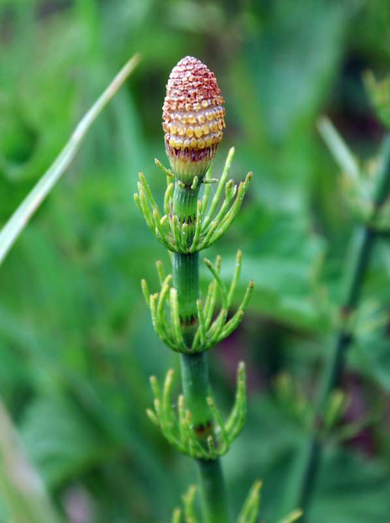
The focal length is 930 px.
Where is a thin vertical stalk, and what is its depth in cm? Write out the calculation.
Position in the image: (196, 361)
Endpoints: (178, 184), (211, 521)
Span in the image = √((211 − 178)² + (521 − 184)²) = 339 px
True span ≈ 5.4 cm
Depth = focal length × true span ÷ span in the image = 930 × 5.4 ÷ 339 = 14.8 cm
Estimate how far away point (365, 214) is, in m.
0.21
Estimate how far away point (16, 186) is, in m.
0.22
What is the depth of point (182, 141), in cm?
13.2
